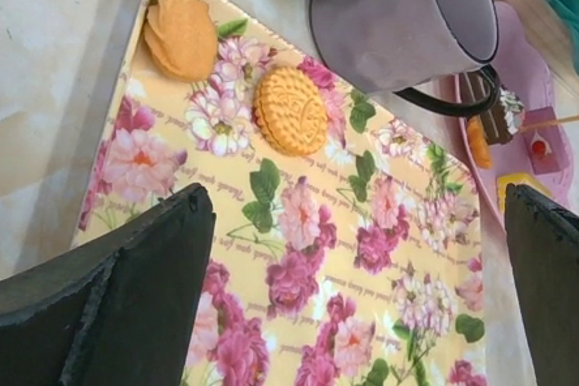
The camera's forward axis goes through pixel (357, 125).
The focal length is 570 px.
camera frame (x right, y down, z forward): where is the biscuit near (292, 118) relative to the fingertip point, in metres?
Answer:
(-0.033, -0.023, 0.140)
